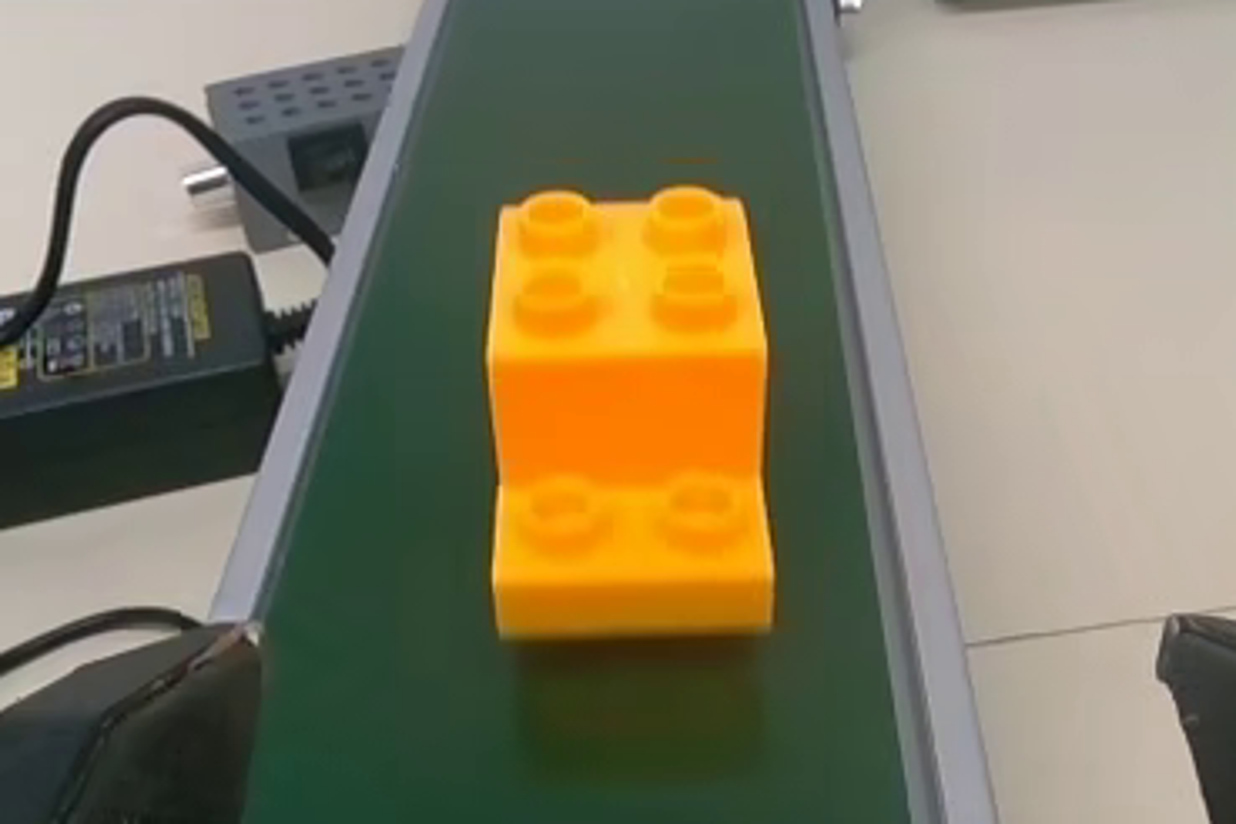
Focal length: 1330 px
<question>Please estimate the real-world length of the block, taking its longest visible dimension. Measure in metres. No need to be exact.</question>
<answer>0.05 meters</answer>
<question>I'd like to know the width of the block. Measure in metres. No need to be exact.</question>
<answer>0.03 meters</answer>
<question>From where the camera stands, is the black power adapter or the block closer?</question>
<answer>the block</answer>
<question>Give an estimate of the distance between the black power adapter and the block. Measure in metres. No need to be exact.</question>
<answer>0.19 meters</answer>
